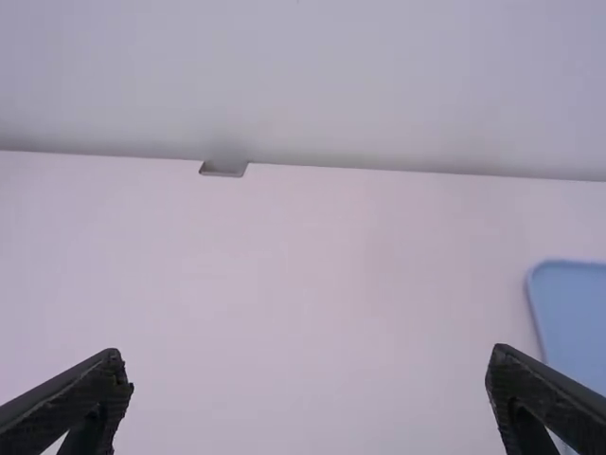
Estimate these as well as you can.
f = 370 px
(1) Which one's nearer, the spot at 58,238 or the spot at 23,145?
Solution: the spot at 58,238
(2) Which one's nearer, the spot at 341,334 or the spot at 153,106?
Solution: the spot at 341,334
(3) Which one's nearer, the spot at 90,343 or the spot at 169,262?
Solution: the spot at 90,343
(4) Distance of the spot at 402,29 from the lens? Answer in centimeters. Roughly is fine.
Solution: about 38 cm
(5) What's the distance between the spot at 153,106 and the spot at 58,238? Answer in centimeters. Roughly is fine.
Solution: about 21 cm
